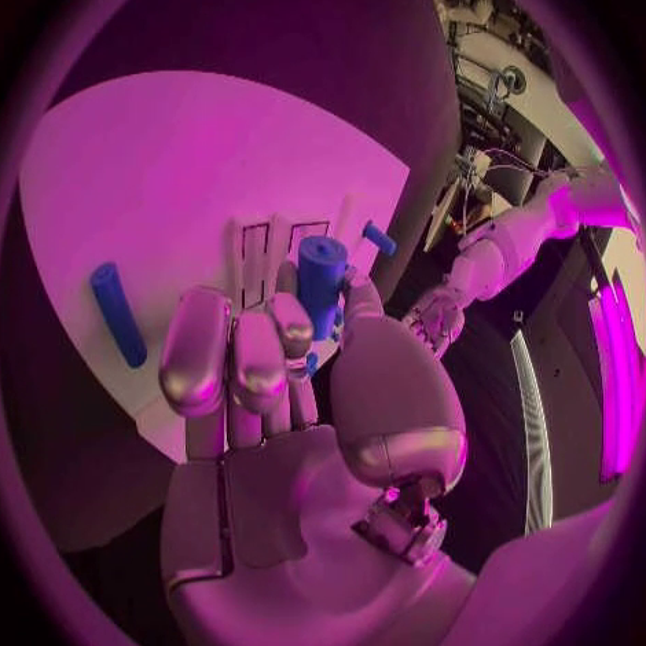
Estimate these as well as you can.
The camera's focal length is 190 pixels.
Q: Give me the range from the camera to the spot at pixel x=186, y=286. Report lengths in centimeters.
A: 9.9 cm
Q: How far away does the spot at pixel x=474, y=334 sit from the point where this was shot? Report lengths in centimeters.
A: 151.7 cm
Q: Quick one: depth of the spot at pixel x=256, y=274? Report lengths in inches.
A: 5.0 in
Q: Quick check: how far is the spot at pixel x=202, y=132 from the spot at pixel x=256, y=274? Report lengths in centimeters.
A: 8.3 cm
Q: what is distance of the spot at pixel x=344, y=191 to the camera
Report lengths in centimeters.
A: 16.8 cm
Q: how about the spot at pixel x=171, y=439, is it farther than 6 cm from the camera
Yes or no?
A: yes
